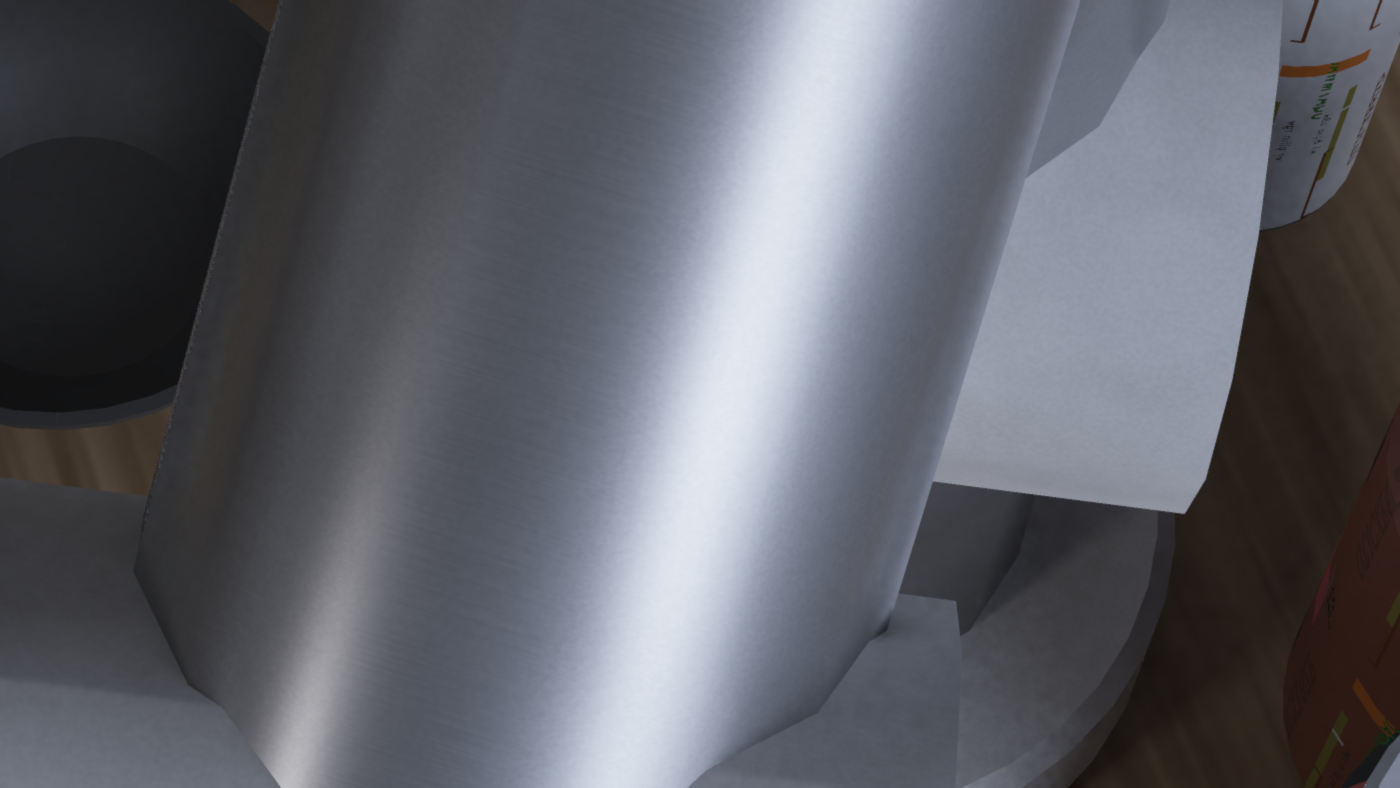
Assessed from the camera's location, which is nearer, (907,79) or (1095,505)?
(907,79)

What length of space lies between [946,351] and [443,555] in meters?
0.060

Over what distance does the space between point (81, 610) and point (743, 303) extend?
82mm

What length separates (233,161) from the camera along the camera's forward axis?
86.5 cm

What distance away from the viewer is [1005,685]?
0.795 metres

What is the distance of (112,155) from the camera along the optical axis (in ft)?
2.862

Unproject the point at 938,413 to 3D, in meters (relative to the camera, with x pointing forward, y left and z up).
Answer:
(0.455, -0.026, -0.002)

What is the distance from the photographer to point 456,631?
0.431 m

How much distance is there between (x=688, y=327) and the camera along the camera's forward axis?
1.392ft

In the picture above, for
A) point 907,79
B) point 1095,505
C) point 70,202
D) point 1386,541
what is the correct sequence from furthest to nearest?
1. point 70,202
2. point 1095,505
3. point 1386,541
4. point 907,79

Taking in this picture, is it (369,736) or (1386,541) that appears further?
(1386,541)

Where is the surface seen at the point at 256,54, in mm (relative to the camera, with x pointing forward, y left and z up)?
(855, 90, 69)

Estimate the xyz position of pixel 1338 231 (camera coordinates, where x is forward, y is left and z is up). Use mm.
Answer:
(884, -133, 34)

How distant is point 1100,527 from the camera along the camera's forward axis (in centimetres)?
81.1

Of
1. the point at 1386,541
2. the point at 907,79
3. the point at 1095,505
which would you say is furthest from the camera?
the point at 1095,505

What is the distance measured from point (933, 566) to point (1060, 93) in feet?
0.497

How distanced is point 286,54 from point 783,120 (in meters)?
0.056

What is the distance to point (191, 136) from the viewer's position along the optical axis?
87.0 cm

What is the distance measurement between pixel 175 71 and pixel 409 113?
45.1 centimetres

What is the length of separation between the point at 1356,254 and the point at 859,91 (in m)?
0.475

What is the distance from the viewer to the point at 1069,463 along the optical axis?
26.35 inches

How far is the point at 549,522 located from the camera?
0.427 m
